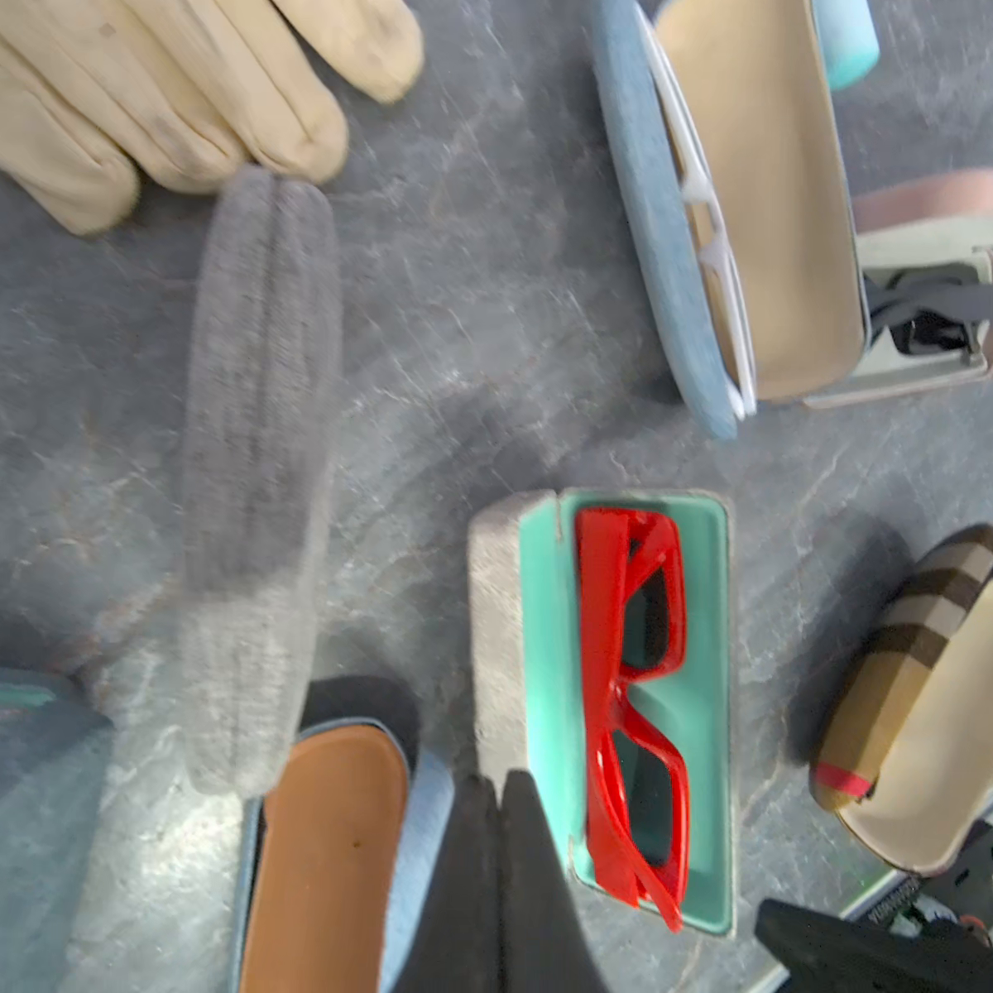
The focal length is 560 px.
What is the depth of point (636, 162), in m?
0.182
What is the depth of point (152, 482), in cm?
18.0
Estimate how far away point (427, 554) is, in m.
0.215
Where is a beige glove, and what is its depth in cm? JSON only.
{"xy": [68, 84], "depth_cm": 15.5}
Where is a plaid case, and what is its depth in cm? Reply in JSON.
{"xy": [923, 618], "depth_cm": 26.4}
